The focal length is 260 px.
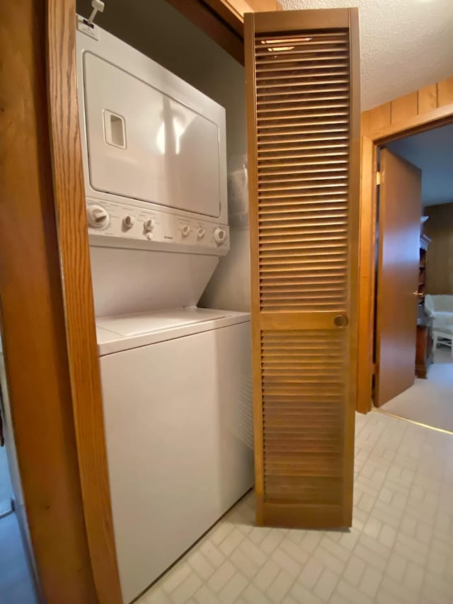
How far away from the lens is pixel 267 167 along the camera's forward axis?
102cm

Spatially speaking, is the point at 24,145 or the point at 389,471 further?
the point at 389,471

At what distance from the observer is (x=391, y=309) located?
88.1 inches

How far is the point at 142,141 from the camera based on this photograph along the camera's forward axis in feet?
3.18

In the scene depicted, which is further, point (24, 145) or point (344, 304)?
point (344, 304)

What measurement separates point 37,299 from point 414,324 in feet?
9.94

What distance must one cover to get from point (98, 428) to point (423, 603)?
1251 mm

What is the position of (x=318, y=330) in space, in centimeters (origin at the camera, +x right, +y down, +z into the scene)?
(38, 12, 108)

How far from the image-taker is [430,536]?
44.6 inches

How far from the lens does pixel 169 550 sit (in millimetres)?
1014

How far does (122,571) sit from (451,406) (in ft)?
8.72

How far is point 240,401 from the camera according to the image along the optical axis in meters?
1.27

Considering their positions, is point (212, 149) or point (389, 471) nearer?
point (212, 149)

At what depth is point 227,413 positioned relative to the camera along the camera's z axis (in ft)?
3.96

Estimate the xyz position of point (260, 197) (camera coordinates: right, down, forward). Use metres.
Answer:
(0.14, -0.42, 1.04)

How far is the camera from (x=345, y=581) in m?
0.97

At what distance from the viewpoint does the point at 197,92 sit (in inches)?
45.4

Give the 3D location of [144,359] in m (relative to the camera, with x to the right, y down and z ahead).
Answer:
(-0.28, 0.19, 0.88)

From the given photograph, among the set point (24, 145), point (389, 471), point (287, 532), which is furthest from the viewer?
point (389, 471)

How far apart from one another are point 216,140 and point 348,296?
3.14 feet

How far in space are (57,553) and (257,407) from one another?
0.78 m

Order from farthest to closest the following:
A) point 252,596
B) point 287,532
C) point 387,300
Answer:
point 387,300 > point 287,532 > point 252,596

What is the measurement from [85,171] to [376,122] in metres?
2.11
